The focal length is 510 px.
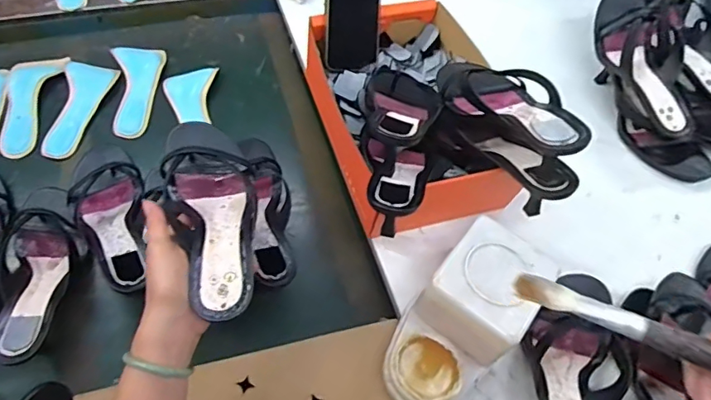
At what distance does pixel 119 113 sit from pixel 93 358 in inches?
13.83

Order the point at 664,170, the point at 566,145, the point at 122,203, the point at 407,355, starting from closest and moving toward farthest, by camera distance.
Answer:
1. the point at 566,145
2. the point at 407,355
3. the point at 122,203
4. the point at 664,170

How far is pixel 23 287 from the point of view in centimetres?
54.1

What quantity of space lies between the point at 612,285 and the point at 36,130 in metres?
0.81

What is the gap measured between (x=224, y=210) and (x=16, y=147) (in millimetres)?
392

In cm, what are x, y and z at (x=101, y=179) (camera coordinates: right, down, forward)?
(-33.2, -2.6, 63.3)

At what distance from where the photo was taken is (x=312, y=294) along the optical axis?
2.046 ft

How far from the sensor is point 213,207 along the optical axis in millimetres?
510

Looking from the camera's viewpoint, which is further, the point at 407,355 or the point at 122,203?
the point at 122,203

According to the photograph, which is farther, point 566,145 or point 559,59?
point 559,59

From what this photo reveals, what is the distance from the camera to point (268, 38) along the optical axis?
0.85 m

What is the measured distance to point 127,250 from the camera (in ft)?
1.86

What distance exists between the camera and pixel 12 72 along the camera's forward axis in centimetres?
72.3

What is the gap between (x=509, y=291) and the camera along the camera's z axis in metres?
0.51

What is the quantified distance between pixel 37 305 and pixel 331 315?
1.085 feet

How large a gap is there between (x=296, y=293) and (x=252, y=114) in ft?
1.00

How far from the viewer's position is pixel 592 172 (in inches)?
29.86

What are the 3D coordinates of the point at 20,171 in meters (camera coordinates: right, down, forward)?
(-0.458, -0.039, 0.652)

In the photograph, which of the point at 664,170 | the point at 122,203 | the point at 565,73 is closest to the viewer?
the point at 122,203

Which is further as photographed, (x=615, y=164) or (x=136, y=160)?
(x=615, y=164)

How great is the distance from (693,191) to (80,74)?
2.943 ft

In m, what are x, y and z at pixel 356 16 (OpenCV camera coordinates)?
(-0.001, -0.250, 0.686)

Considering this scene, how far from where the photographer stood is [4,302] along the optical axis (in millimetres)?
519
